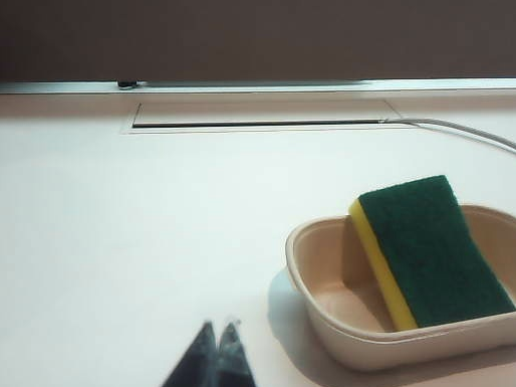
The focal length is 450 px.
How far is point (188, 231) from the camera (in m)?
0.393
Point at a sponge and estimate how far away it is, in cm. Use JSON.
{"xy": [435, 278], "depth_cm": 28.6}
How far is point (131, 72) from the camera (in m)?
0.663
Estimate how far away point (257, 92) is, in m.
0.711
